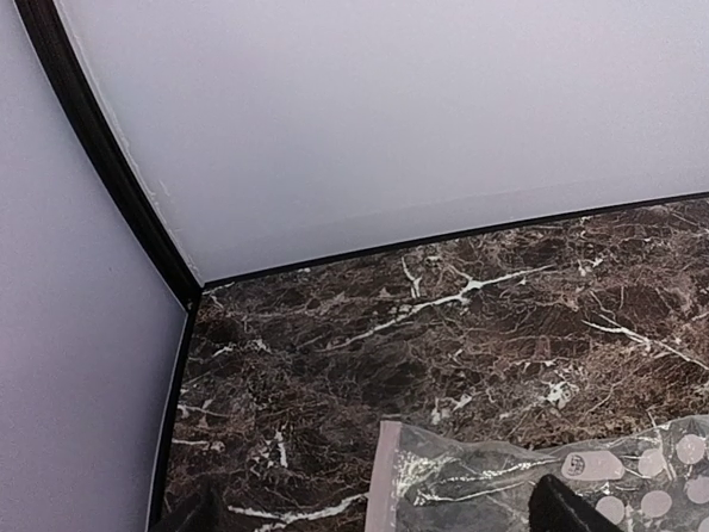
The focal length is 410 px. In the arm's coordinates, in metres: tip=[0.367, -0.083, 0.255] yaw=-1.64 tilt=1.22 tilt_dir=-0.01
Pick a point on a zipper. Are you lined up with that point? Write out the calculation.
Zipper: at (381, 502)
Spot straight below the gripper: below the image
Gap right in the image ≈ -0.028 m
Gap up in the image ≈ 0.055 m
Image right, in the arm's axes = (cos(yaw), sin(yaw)) = (cos(-1.64), sin(-1.64)) = (-0.069, -0.998)
Image up, in the arm's axes = (-sin(yaw), cos(yaw)) = (0.998, -0.069)
Move = gap right * image right + gap up * image up = -0.028 * (-0.069, -0.998) + 0.055 * (0.998, -0.069) = (0.057, 0.024) m
Goal = tip + move = (0.367, -0.083) + (0.057, 0.024) = (0.424, -0.059) m
Distance to move = sqrt(0.057^2 + 0.024^2) = 0.062 m
Lined up (within 0.02 m)? 0.062 >= 0.02, so no
